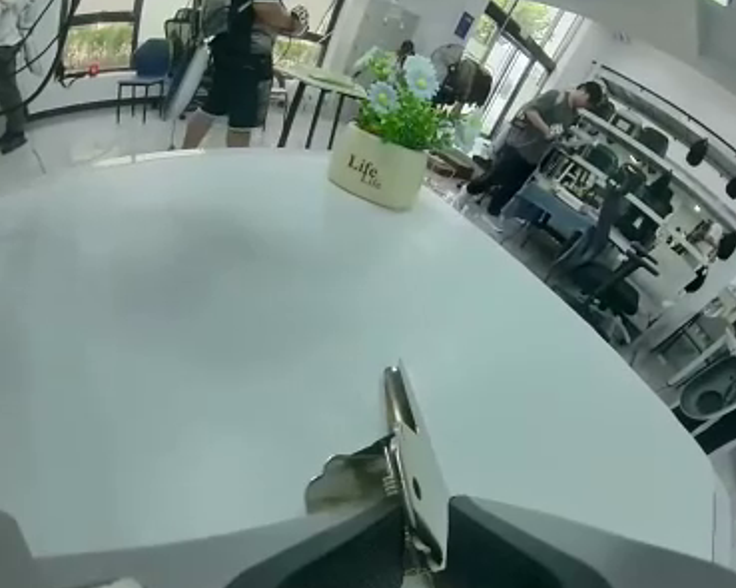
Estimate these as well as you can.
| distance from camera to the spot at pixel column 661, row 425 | 0.235 metres |
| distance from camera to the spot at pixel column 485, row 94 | 5.602 metres |
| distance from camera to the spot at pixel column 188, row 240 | 0.251 metres |
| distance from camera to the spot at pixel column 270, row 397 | 0.166 metres |
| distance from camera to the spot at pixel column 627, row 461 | 0.185 metres |
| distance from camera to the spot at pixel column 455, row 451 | 0.166 metres |
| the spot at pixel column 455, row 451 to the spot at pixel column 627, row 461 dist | 0.188 metres |
